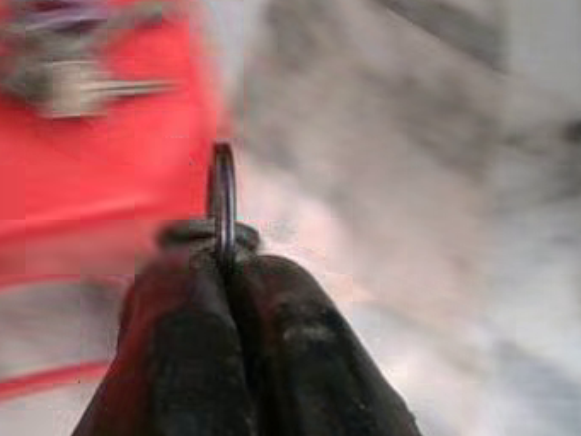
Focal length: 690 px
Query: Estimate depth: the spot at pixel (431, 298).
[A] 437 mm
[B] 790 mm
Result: B
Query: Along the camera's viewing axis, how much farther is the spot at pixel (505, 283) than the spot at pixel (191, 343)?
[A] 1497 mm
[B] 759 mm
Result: B
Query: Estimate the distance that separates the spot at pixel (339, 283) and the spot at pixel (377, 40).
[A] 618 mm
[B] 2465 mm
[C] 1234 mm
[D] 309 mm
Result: D
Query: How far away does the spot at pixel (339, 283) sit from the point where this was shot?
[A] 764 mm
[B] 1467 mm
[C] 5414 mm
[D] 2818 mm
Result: A
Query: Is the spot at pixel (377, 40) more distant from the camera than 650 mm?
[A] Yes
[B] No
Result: A
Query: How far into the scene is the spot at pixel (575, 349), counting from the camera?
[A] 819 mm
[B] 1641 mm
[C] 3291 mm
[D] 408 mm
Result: A
